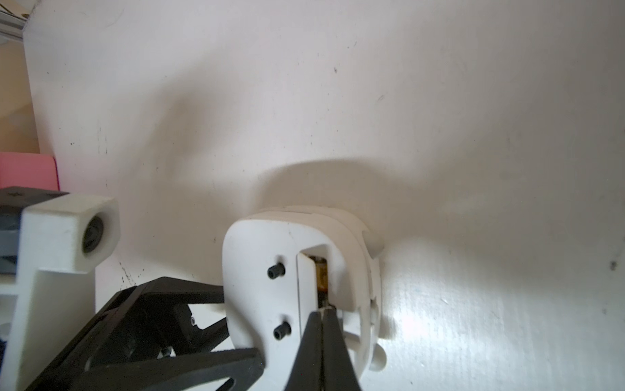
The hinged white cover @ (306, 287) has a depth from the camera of 4.2 in.
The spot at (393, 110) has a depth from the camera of 4.7 in.
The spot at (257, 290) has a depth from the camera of 5.1 in.
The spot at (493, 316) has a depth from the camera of 4.2 in.
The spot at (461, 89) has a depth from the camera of 4.1 in.
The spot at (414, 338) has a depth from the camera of 4.9 in.
